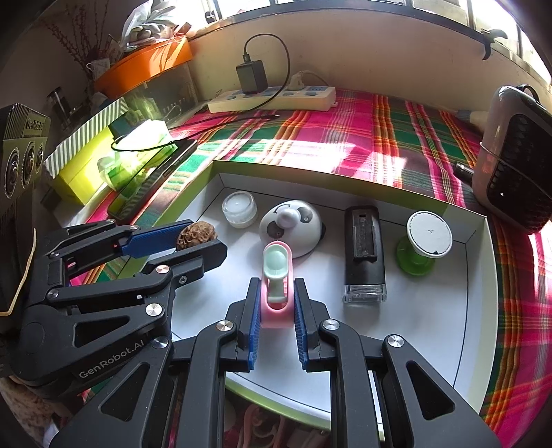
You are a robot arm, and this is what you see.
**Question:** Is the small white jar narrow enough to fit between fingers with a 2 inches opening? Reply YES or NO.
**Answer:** YES

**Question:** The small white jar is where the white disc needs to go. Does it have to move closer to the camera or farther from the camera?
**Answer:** Farther

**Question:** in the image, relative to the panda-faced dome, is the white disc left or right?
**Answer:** Right

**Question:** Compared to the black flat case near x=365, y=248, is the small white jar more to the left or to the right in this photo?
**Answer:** Left

